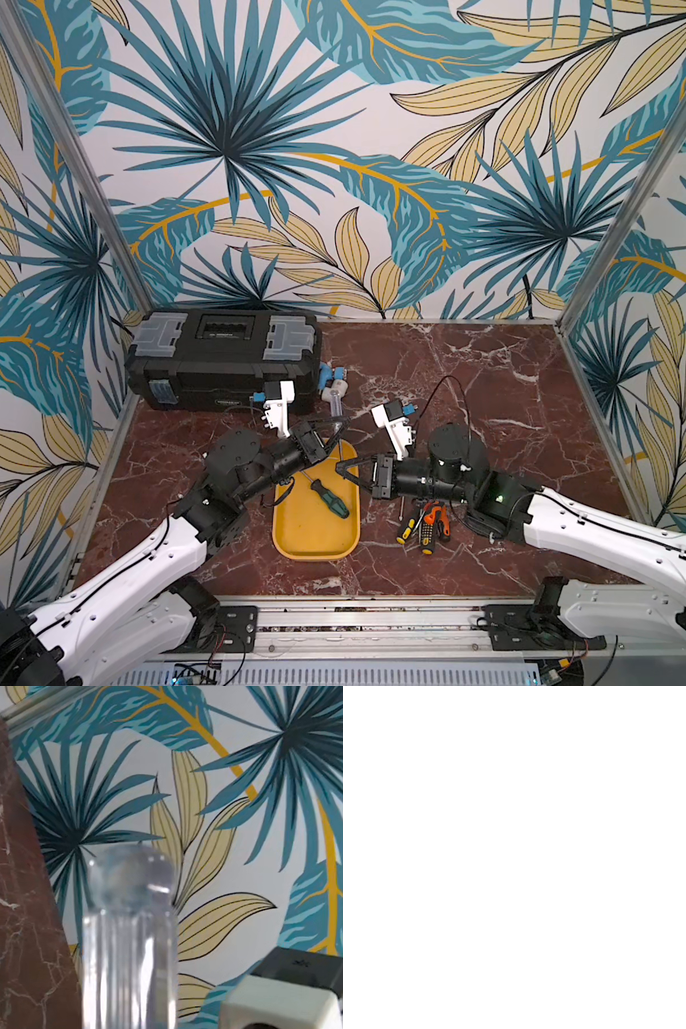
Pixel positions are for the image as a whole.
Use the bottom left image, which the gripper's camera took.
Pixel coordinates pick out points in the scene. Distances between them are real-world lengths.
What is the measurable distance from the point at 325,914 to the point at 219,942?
170 millimetres

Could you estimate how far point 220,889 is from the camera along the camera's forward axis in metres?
0.760

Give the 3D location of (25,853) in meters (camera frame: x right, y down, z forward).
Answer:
(-0.239, -0.007, 0.702)

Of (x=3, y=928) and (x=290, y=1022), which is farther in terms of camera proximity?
(x=3, y=928)

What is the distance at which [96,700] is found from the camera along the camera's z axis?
2.773 ft

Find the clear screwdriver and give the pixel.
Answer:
[131,1000]

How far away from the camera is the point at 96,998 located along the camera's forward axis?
0.079 m

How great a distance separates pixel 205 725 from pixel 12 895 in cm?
43.1

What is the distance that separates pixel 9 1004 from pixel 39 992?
0.073 metres

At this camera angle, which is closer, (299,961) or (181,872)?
(299,961)

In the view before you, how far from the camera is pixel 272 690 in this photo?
0.777m

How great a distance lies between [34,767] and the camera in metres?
0.857

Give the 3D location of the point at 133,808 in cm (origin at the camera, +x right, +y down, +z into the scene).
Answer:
(-7.3, -8.5, 80.7)

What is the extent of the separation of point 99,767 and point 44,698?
17.0 centimetres

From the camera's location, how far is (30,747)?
2.833 feet

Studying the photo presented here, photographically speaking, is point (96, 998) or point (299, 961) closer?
point (96, 998)

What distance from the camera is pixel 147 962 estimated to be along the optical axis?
0.080m

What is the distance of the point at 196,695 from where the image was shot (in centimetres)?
80.4
